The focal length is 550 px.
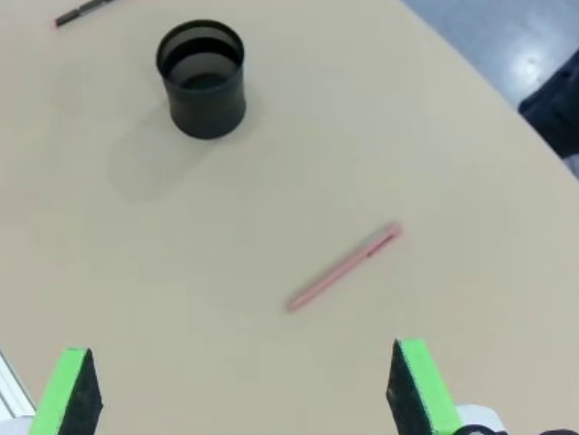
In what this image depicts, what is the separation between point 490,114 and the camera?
0.60 metres

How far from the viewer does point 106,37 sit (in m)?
0.61

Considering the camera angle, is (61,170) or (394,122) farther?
(394,122)

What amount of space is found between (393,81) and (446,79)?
0.07 metres

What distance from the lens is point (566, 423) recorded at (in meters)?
0.50

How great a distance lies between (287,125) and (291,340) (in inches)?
8.83

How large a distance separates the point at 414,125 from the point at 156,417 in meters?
0.40

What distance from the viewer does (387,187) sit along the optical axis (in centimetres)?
56.6

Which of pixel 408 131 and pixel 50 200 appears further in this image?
pixel 408 131

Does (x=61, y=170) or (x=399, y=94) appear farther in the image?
(x=399, y=94)

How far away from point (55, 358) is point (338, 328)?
0.906 ft

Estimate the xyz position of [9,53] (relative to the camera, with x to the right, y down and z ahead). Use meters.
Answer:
(-0.338, -0.200, 0.593)

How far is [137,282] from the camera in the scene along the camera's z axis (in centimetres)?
52.0

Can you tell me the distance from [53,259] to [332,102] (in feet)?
1.11

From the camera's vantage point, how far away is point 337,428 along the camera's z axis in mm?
490

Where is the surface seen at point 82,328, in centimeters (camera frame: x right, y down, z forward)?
(-19.9, 10.9, 50.3)

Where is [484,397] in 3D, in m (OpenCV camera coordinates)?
(0.194, 0.177, 0.504)

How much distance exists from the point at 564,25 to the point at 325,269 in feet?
6.02

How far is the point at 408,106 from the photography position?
1.960 ft

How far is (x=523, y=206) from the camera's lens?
569 millimetres

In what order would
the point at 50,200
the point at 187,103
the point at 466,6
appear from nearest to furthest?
1. the point at 187,103
2. the point at 50,200
3. the point at 466,6

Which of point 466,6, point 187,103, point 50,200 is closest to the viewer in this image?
point 187,103

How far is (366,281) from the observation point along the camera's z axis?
0.54 meters
